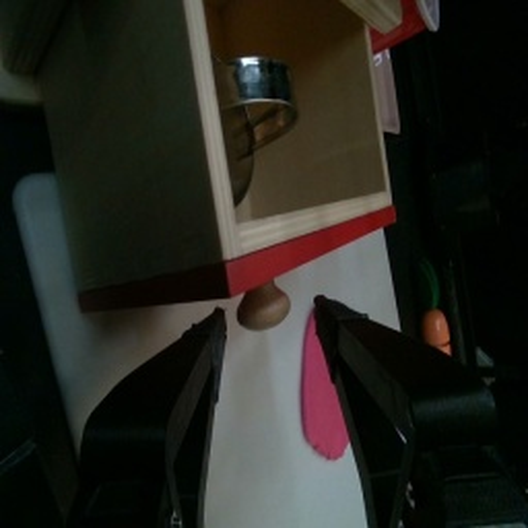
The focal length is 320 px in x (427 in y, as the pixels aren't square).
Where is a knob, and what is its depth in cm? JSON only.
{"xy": [262, 308], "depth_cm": 12.2}
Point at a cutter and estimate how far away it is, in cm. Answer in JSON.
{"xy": [258, 83], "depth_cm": 12.4}
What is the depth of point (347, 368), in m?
0.123
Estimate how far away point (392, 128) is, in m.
0.479
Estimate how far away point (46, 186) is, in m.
0.119
